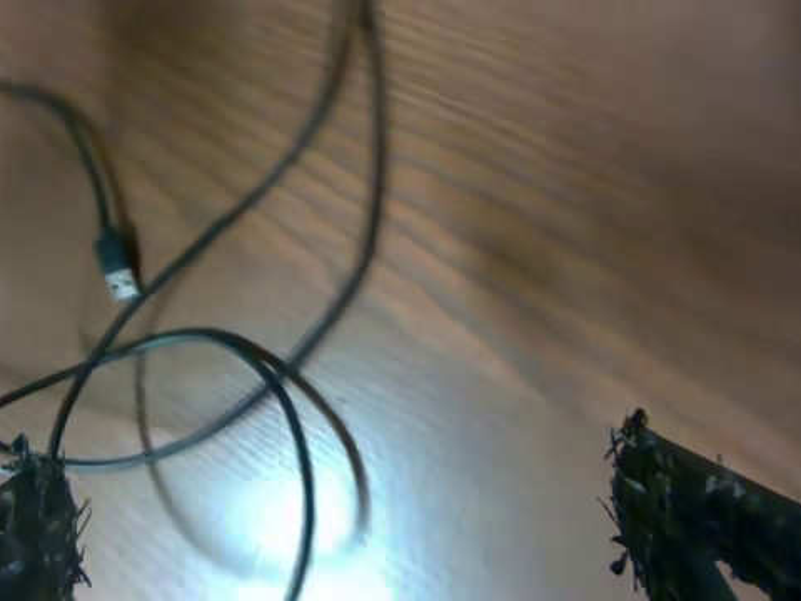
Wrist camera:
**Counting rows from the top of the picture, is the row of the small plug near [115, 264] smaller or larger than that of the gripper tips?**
smaller

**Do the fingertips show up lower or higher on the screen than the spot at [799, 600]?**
higher

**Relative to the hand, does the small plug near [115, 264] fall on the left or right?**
left

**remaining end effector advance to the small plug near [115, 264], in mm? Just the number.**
164

